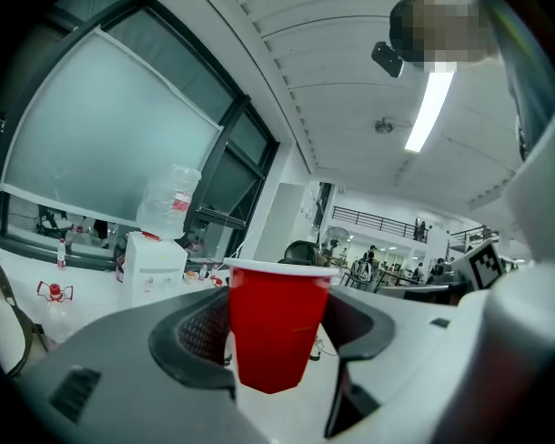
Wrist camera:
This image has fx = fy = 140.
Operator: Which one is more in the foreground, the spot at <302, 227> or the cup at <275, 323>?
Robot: cup at <275, 323>
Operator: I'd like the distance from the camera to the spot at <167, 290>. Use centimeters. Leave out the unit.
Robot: 67.9
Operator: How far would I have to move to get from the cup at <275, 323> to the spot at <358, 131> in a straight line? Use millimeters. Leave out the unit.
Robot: 2482
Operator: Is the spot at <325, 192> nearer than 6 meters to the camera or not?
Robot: nope
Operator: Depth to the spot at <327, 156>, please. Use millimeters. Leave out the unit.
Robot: 2602
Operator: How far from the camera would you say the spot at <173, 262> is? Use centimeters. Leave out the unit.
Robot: 66.5
